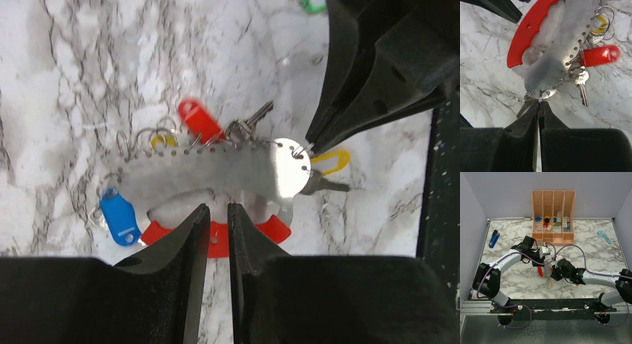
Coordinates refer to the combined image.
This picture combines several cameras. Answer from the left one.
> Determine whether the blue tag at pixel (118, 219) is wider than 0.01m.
yes
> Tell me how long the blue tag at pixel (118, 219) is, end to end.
around 0.049m
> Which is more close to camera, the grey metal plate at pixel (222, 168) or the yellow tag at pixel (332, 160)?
the grey metal plate
